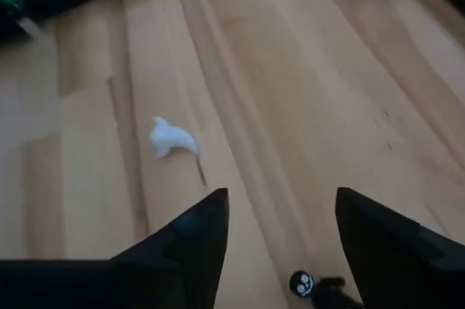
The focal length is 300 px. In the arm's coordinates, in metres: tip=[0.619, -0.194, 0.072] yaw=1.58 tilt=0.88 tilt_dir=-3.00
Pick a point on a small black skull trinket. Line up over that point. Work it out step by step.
Small black skull trinket: pixel (310, 284)
Spot straight below the gripper: (290, 237)
Error right in the picture ≈ 0.009 m
Error up in the picture ≈ -0.024 m
Picture right, in the arm's axes = (cos(yaw), sin(yaw)) = (cos(1.58), sin(1.58)) = (-0.009, 1.000)
Picture up, in the arm's axes = (-sin(yaw), cos(yaw)) = (-1.000, -0.009)
Move = error right × picture right + error up × picture up = 0.009 × (-0.009, 1.000) + (-0.024) × (-1.000, -0.009) = (0.024, 0.009) m
Target = tip + move = (0.619, -0.194) + (0.024, 0.009) = (0.643, -0.185) m
Length of the move = √(0.024² + 0.009²) = 0.026 m
Lined up to begin with (within 0.02 m)? 0.026 ≥ 0.02, so no
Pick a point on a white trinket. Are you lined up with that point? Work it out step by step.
White trinket: pixel (171, 138)
Spot straight below the gripper: (290, 237)
Error right in the picture ≈ -0.074 m
Error up in the picture ≈ 0.066 m
Picture right, in the arm's axes = (cos(yaw), sin(yaw)) = (cos(1.58), sin(1.58)) = (-0.009, 1.000)
Picture up, in the arm's axes = (-sin(yaw), cos(yaw)) = (-1.000, -0.009)
Move = error right × picture right + error up × picture up = -0.074 × (-0.009, 1.000) + 0.066 × (-1.000, -0.009) = (-0.065, -0.075) m
Target = tip + move = (0.619, -0.194) + (-0.065, -0.075) = (0.554, -0.269) m
Length of the move = √((-0.065)² + (-0.075)²) = 0.099 m
Lined up (within 0.02 m)? 0.099 ≥ 0.02, so no
